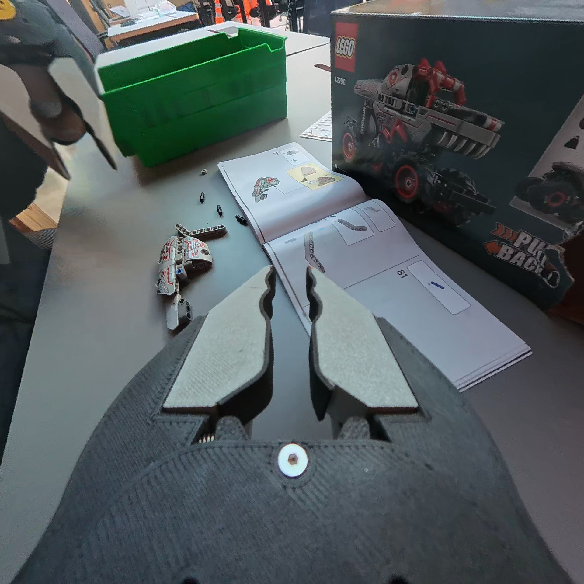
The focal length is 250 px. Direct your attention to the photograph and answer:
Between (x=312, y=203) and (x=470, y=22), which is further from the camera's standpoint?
(x=312, y=203)

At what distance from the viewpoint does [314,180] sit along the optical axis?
295 mm

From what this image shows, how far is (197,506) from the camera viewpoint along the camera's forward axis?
43mm

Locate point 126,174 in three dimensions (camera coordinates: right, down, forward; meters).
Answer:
(-0.275, -0.195, 0.406)

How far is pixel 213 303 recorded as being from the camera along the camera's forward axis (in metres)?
0.22

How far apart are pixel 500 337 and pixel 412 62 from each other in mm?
200

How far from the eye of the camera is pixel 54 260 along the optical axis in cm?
29.5

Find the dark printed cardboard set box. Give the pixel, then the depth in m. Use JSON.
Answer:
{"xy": [458, 126], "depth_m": 0.164}

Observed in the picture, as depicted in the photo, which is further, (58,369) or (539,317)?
(58,369)

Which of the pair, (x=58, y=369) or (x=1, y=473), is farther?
(x=58, y=369)

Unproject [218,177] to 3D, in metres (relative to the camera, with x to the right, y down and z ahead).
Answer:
(-0.106, -0.166, 0.356)

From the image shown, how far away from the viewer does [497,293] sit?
18.9 cm

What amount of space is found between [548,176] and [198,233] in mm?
284

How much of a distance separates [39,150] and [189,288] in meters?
0.18

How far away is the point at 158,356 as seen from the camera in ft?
0.26

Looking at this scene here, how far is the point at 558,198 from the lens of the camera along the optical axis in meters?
0.14

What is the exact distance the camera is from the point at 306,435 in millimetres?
152

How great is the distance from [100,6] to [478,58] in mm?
6678

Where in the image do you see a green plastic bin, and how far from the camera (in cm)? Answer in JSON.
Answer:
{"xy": [196, 95], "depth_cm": 35.8}
